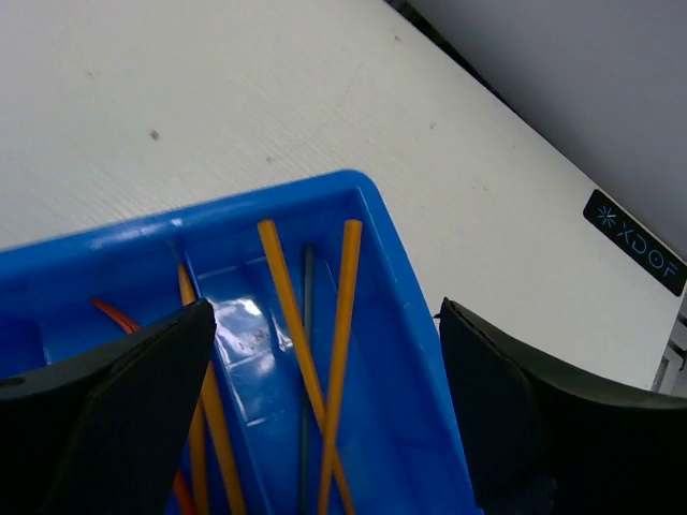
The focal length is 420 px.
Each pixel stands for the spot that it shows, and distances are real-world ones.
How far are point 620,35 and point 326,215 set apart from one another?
244mm

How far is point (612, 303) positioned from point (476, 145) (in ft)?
0.541

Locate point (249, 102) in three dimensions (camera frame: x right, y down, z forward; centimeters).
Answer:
(-6.5, -11.2, 29.0)

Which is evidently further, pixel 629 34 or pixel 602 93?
pixel 602 93

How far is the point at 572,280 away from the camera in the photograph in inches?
12.75

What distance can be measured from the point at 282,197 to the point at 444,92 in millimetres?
215

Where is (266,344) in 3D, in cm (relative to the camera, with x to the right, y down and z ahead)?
(-4.5, 4.7, 24.6)

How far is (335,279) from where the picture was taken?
265 mm

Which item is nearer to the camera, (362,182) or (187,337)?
(187,337)

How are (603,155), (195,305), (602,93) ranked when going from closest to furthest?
(195,305) < (602,93) < (603,155)

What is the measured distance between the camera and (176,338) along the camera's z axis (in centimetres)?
11.5

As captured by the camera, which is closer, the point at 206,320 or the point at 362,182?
the point at 206,320

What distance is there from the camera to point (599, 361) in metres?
0.311

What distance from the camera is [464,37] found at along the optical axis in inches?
14.01

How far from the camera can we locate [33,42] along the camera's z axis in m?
0.261

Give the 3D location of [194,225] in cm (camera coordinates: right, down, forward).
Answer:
(-6.2, -1.6, 17.4)

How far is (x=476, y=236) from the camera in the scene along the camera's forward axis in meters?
0.311

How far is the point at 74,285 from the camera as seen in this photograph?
18.0cm

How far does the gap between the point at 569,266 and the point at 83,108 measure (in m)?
0.359

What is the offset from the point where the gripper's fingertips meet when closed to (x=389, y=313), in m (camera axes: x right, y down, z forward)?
(0.029, 0.008, 0.058)

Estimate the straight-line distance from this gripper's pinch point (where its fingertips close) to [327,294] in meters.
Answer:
0.115

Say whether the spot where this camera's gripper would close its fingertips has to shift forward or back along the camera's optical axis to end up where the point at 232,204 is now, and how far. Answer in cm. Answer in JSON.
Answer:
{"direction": "forward", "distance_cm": 3.2}

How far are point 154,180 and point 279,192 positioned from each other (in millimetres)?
115

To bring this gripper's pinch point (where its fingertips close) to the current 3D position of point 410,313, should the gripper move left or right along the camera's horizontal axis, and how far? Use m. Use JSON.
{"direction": "right", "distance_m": 0.037}

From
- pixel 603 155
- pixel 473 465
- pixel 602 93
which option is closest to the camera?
pixel 473 465

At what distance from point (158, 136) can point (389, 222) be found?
167 mm

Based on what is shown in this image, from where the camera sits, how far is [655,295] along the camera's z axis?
1.124 ft
